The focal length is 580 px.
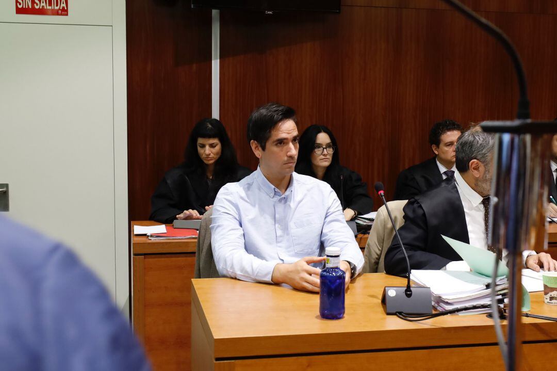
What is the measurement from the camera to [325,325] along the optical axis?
163cm

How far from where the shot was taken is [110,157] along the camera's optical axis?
14.3 ft

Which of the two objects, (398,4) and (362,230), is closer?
(362,230)

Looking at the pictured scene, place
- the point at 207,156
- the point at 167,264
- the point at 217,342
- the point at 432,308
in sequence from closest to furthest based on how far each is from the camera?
the point at 217,342 → the point at 432,308 → the point at 167,264 → the point at 207,156

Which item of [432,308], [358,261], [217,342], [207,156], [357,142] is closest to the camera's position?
[217,342]

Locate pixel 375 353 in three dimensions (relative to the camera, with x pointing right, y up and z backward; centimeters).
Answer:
(27, -47, -161)

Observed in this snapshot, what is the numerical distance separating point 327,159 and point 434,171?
0.91 meters

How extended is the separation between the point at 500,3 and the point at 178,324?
3748 millimetres

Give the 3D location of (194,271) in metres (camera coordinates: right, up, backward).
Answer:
(-0.47, -0.47, -3.21)

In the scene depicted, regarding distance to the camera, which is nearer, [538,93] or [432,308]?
[432,308]

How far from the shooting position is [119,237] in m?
4.44

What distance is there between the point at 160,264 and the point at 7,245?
9.67 feet

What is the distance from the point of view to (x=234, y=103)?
462 centimetres

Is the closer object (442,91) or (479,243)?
(479,243)

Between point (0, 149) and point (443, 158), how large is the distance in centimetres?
333

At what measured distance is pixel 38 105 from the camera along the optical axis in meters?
4.24

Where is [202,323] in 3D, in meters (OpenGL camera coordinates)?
(-0.24, -0.43, -1.80)

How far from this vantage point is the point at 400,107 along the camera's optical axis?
4.88m

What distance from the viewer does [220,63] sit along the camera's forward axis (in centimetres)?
456

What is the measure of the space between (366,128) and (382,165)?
0.35m

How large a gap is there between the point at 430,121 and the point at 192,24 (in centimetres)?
213

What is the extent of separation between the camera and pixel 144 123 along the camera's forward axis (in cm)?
448

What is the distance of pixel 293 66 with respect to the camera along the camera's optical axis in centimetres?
468
